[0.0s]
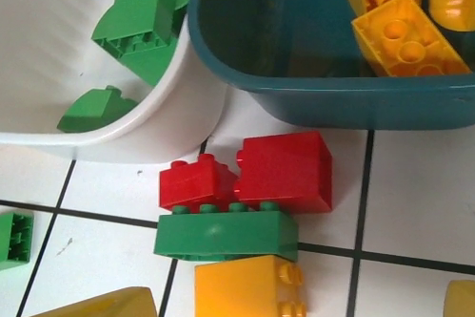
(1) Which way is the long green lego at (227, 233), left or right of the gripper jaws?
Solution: left
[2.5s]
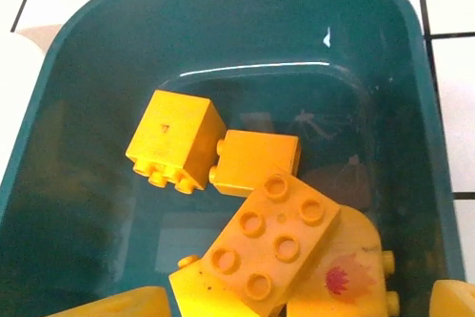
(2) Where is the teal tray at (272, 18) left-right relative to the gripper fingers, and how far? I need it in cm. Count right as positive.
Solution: -1.2
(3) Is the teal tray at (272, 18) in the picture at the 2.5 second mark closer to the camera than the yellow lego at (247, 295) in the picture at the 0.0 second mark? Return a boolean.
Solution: False
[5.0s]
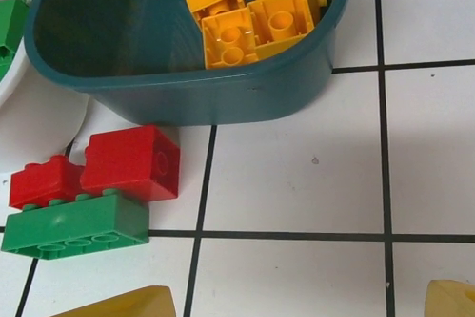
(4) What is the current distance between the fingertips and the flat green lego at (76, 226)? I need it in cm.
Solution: 14.0
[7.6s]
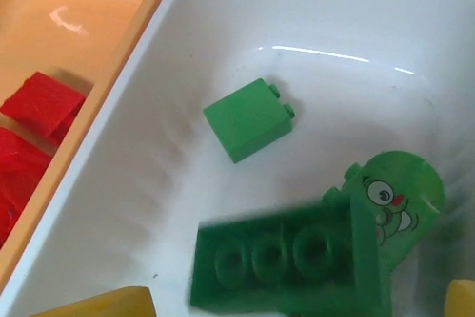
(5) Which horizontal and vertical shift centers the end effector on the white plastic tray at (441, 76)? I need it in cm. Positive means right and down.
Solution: (7.9, -2.6)
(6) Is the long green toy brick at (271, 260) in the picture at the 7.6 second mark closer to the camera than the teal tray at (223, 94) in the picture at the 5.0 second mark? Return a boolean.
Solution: True
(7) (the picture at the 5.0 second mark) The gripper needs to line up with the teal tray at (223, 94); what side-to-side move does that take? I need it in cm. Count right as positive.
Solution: -3.3
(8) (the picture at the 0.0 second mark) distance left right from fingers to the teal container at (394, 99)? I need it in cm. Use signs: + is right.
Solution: 3.7
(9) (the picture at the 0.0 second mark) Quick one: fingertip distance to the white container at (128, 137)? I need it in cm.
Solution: 12.7
